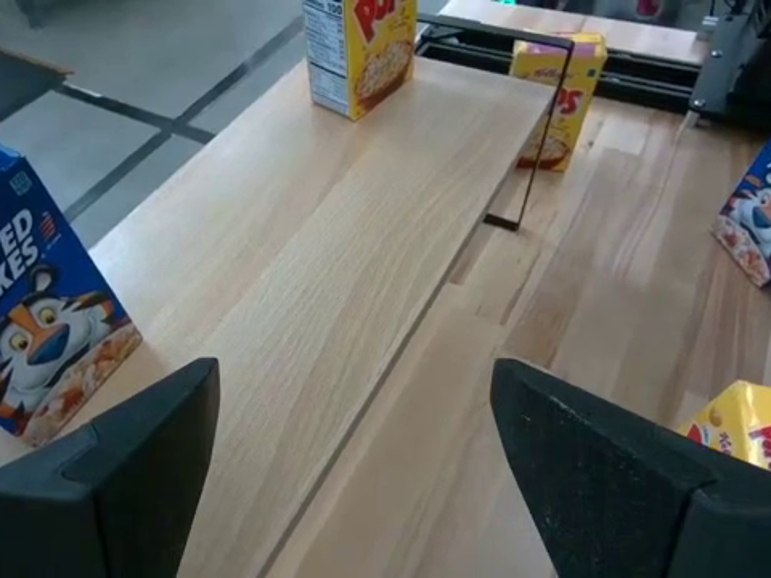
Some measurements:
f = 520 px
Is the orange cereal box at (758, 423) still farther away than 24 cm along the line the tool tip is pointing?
No.
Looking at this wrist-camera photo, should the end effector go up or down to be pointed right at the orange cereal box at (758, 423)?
Down.
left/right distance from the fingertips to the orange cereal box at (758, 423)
Right: 19.3 cm.
